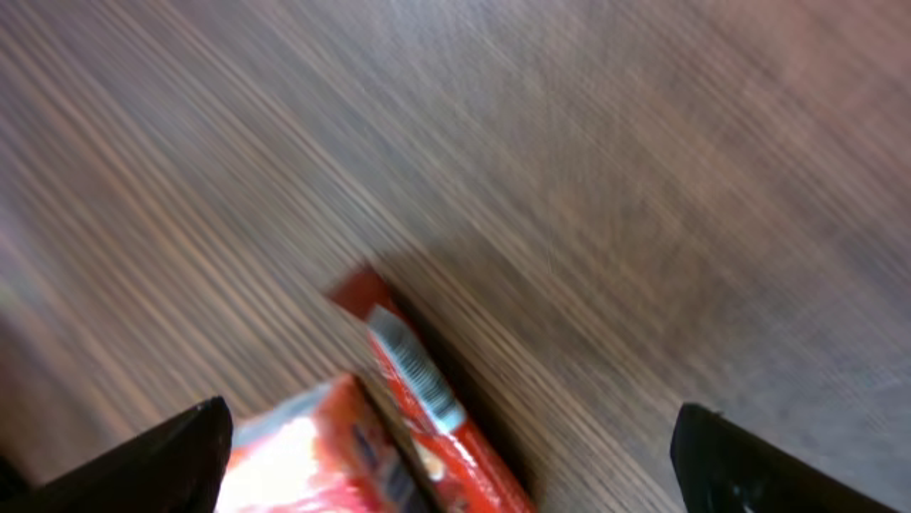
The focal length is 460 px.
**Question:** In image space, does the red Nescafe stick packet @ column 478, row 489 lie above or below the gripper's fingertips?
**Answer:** below

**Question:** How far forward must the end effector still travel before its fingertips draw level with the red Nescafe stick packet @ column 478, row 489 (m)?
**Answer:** 0.016 m

